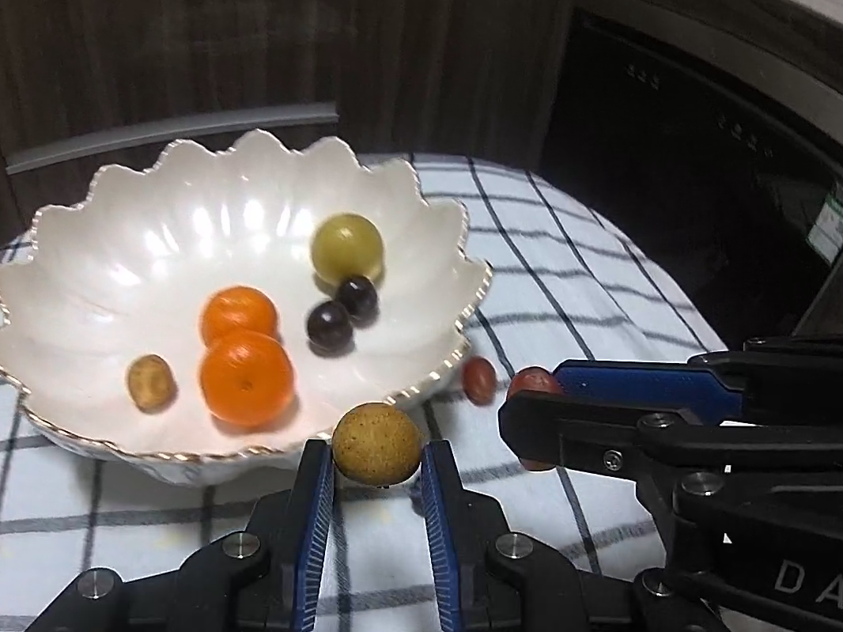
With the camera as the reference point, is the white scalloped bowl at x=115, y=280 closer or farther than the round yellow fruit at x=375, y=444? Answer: farther
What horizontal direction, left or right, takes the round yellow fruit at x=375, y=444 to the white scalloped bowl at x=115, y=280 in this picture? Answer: left
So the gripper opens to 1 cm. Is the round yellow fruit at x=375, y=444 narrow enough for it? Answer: no
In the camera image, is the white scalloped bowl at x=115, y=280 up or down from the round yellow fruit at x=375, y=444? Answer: up
